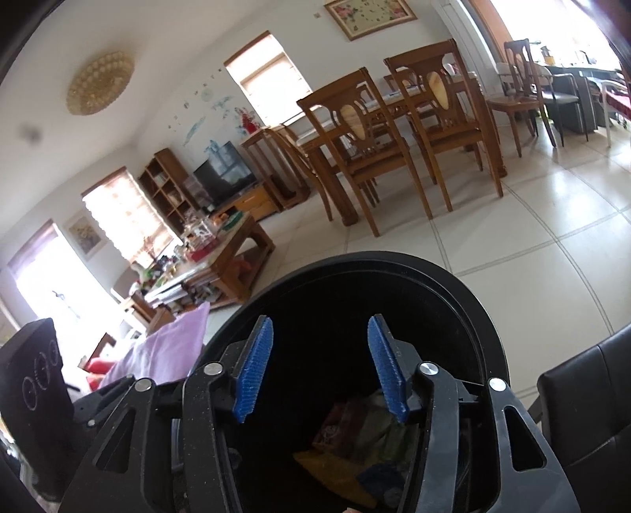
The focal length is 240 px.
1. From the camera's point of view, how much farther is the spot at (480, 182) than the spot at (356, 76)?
The spot at (480, 182) is farther by 45 cm.
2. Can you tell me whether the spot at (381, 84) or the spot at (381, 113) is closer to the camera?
The spot at (381, 113) is in front.
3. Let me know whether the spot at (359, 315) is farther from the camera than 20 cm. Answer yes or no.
yes
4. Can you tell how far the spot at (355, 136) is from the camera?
Estimated at 120 cm.
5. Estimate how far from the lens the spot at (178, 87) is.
Its depth is about 253 cm.
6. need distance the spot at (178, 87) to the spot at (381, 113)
It's about 338 cm.
